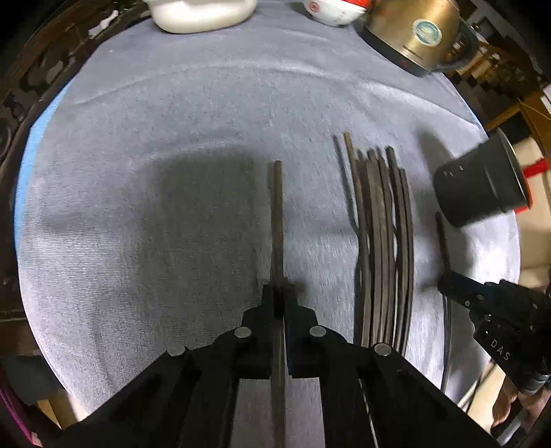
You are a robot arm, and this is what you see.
Depth of the surface at column 314, row 263 from the viewer?
a: 15.1cm b: 3.5cm c: 7.3cm d: 31.3cm
a
Depth estimate for the grey cloth at column 172, row 137, please.
a: 15.3cm b: 7.0cm c: 10.4cm d: 4.8cm
a
When you look at this picture and think about how far things are from the camera, which would you say is nearer, the surface at column 151, row 214 or the surface at column 281, row 114?
a: the surface at column 281, row 114 b: the surface at column 151, row 214
b
please estimate depth for the surface at column 158, row 100
a: 8.0cm b: 60.6cm c: 15.8cm d: 30.9cm
c
Less than 26cm from the camera: is that where the surface at column 139, row 313 is?
a: Yes b: No
a
Which is at less depth: the surface at column 334, row 370 or the surface at column 313, row 93?
a: the surface at column 313, row 93 b: the surface at column 334, row 370
b
If you measured straight from the grey cloth at column 172, row 137 to the surface at column 314, row 263 with a ruler, what would you get?
a: 15.7cm b: 30.6cm
a
What's the 3D distance the surface at column 281, row 114 to the surface at column 139, row 313?
a: 35.7cm b: 6.8cm c: 20.6cm d: 11.9cm
c
